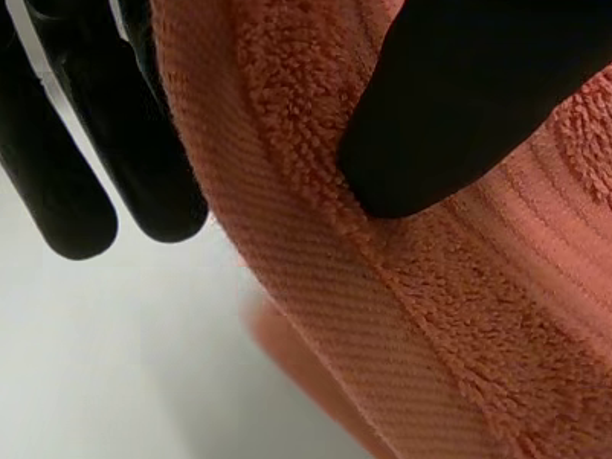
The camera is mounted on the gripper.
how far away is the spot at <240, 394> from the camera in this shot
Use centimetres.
25.3 cm

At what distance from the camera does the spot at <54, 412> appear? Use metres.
0.298 m

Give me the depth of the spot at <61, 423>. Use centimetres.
29.0 cm

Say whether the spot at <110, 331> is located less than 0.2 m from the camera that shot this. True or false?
false

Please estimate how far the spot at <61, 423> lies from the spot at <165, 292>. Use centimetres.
8.5 cm

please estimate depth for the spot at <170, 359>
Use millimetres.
285 mm

